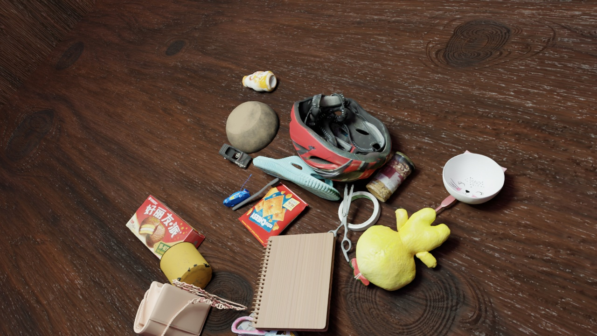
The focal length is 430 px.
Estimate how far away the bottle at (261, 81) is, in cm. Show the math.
Edge pixels: (241, 81), (276, 81)
Physical size ~ 11.0 cm
Size in pixels = 276 - 241 = 35 px
Depth = focal length * physical size / size in pixels = 430 * 11.0 / 35 = 135.1 cm
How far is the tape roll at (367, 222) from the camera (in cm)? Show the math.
Edge pixels: (338, 211), (380, 211)
Physical size ~ 9.6 cm
Size in pixels = 380 - 338 = 42 px
Depth = focal length * physical size / size in pixels = 430 * 9.6 / 42 = 98.3 cm
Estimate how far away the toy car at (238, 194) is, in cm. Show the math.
Edge pixels: (222, 202), (251, 175)
Physical size ~ 10.8 cm
Size in pixels = sqrt((251 - 222)**2 + (202 - 175)**2) = 40 px
Depth = focal length * physical size / size in pixels = 430 * 10.8 / 40 = 116.1 cm
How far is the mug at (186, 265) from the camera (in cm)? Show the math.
Edge pixels: (170, 247), (203, 289)
Physical size ~ 13.2 cm
Size in pixels = sqrt((203 - 170)**2 + (289 - 247)**2) = 53 px
Depth = focal length * physical size / size in pixels = 430 * 13.2 / 53 = 107.1 cm
